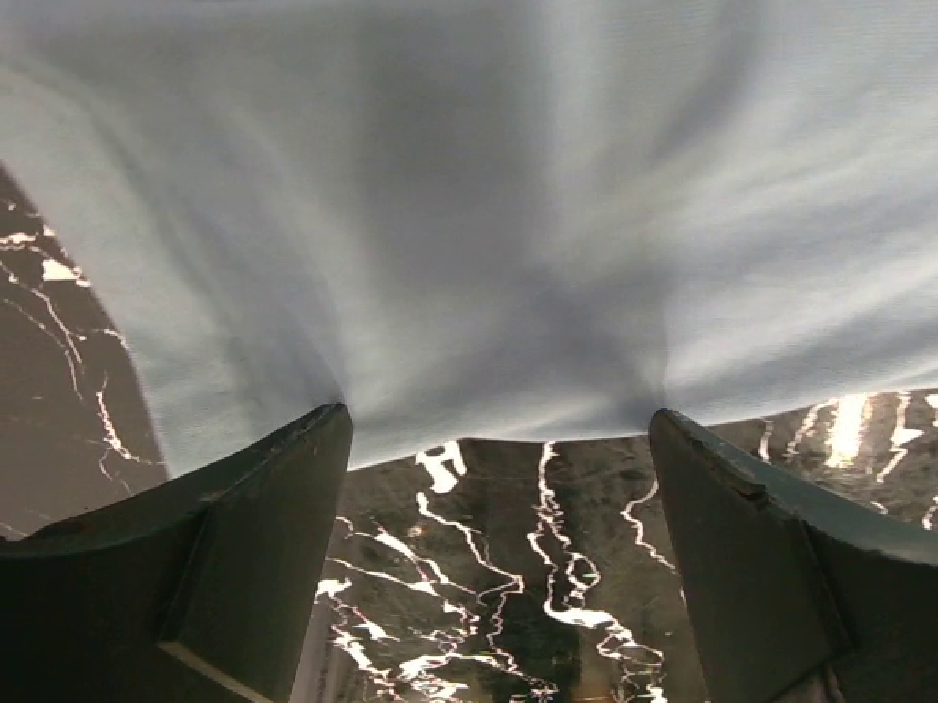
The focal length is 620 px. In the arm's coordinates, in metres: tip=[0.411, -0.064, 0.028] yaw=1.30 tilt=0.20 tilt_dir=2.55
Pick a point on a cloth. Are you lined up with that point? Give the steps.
Cloth: pixel (516, 200)
Going straight down, the gripper lands at: (496, 384)
Gap right in the picture ≈ 0.003 m
Gap up in the picture ≈ 0.052 m
Picture right, in the arm's axes = (cos(yaw), sin(yaw)) = (cos(1.30), sin(1.30)) = (0.267, 0.964)
Picture up, in the arm's axes = (-sin(yaw), cos(yaw)) = (-0.964, 0.267)
Move = gap right × picture right + gap up × picture up = 0.003 × (0.267, 0.964) + 0.052 × (-0.964, 0.267) = (-0.049, 0.017) m
Target = tip + move = (0.411, -0.064) + (-0.049, 0.017) = (0.362, -0.047) m
Length of the move = √((-0.049)² + 0.017²) = 0.052 m
Lined up (within 0.02 m)? 0.052 ≥ 0.02, so no
